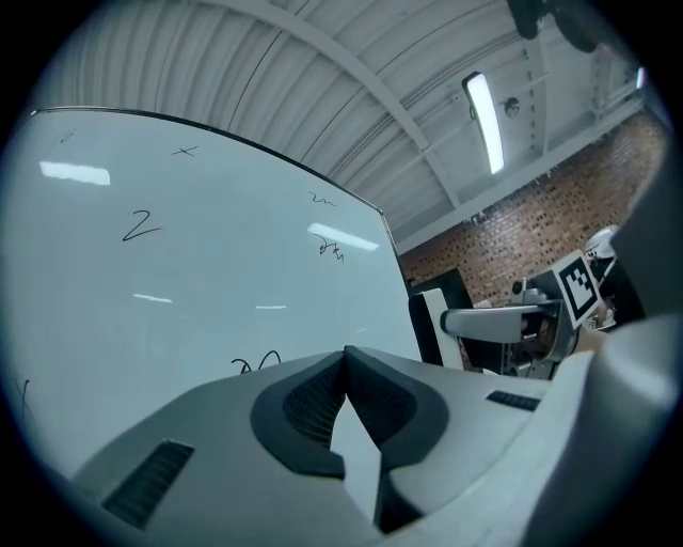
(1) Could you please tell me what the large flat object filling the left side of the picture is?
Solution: A whiteboard
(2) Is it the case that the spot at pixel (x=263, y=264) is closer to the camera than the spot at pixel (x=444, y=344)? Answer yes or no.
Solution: No.
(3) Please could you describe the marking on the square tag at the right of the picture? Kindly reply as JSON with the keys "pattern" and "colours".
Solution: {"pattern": "blocky square fiducial marker", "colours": ["black", "white"]}
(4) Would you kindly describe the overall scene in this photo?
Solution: This is a wide fisheye view of an indoor space with a pale ribbed ceiling, a brick wall and bright overhead lighting. A whiteboard with scattered dark handwritten marks fills much of the left side, and a grey gripper with dark fingertips is at the bottom. Other equipment can be seen on the right.
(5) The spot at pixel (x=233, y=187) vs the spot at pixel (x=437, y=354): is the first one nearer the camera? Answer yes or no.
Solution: No.
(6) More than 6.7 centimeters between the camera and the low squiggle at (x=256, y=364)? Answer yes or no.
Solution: Yes.
